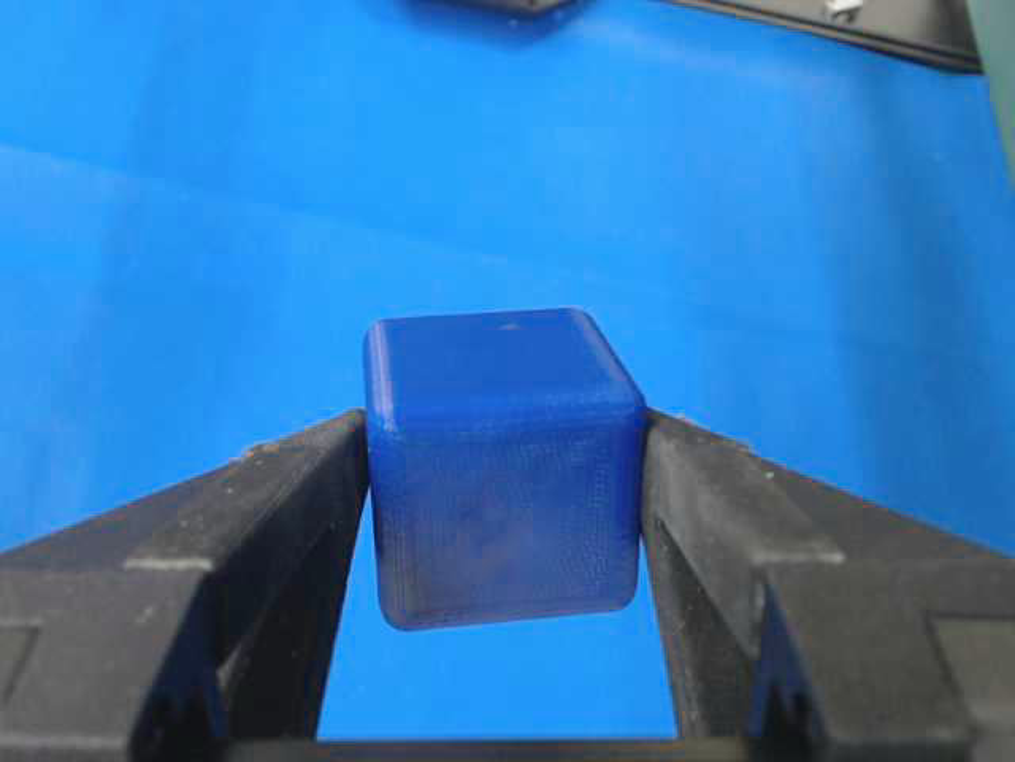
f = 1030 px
Not the length, the width: how wide is the blue block in cm?
3.7
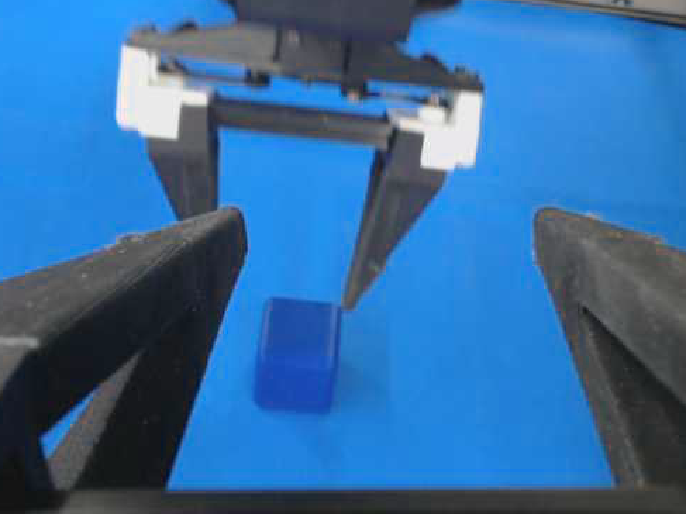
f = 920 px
Not the length, the width: how wide is the block in cm?
3.7
